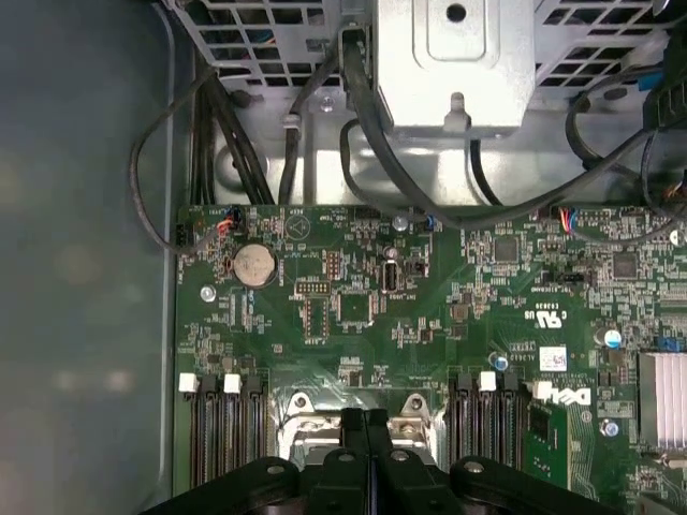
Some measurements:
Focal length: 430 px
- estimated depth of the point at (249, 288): 209 mm
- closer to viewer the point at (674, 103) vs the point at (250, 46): the point at (674, 103)
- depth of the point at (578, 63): 194 mm
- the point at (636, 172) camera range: 209 mm
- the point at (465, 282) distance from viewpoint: 208 mm
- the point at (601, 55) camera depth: 187 mm
